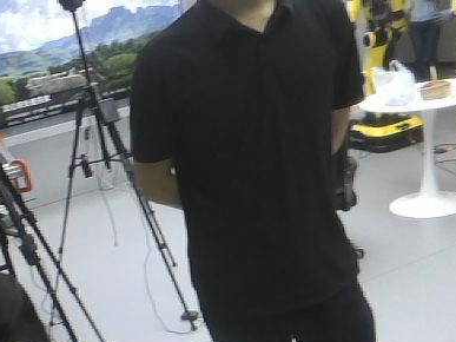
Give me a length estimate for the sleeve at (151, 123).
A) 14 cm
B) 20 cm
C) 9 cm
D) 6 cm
B) 20 cm
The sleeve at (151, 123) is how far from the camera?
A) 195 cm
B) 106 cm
B) 106 cm
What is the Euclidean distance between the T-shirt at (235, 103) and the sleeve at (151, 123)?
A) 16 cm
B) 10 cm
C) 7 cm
A) 16 cm
